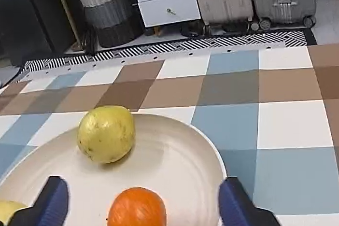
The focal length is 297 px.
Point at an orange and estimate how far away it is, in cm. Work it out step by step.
Location: (137, 221)
Edge pixels: (106, 222), (166, 222)
Apparent size = 166 - 106 = 60 px
Actual size ≈ 3.9 cm
Depth = focal length * actual size / apparent size = 297 * 3.9 / 60 = 19.3 cm
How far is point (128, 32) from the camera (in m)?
2.05
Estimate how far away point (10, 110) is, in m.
0.48
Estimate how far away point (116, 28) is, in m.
2.01
